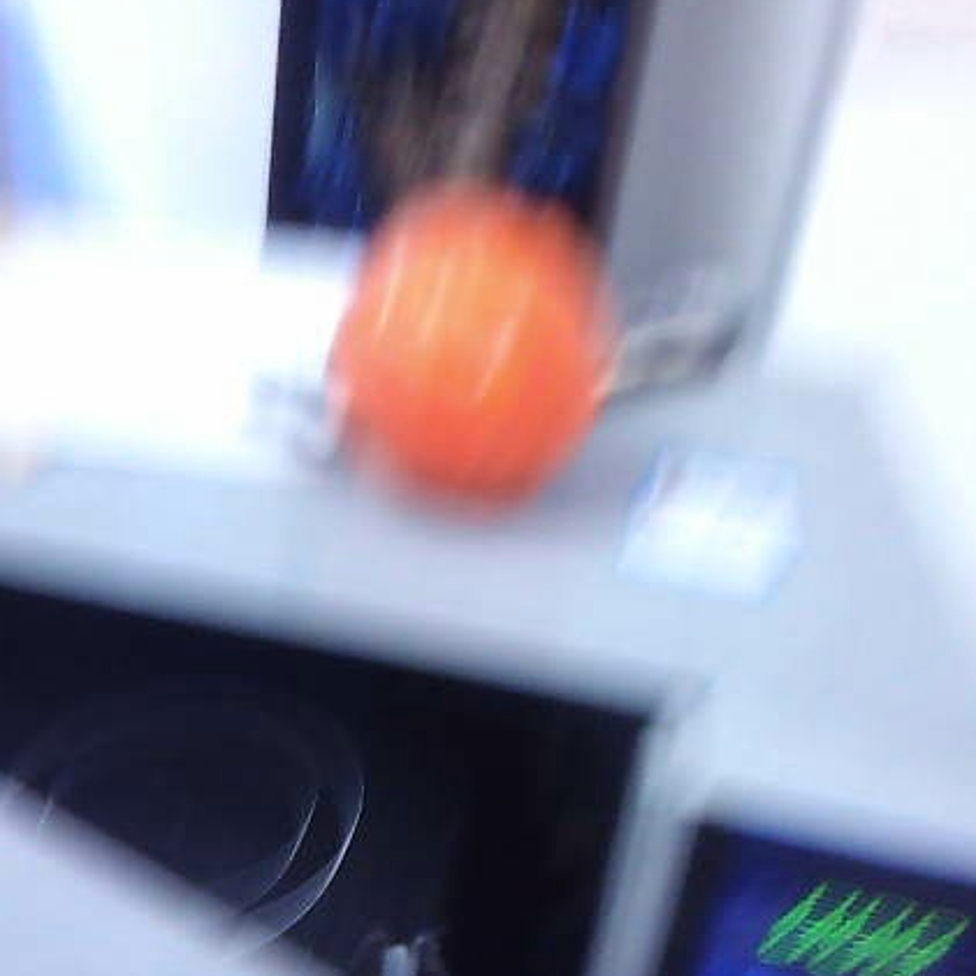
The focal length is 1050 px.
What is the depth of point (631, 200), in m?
0.76
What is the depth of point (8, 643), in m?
0.27
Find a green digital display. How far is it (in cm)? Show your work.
Pixel: (882, 940)
Edge pixels: (779, 917), (941, 957)
Apparent size = sqrt((941 - 779)**2 + (957 - 917)**2) = 167 px
True size ~ 3.4 cm
Depth = focal length * true size / apparent size = 1050 * 3.4 / 167 = 21.4 cm
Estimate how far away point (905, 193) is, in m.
0.56
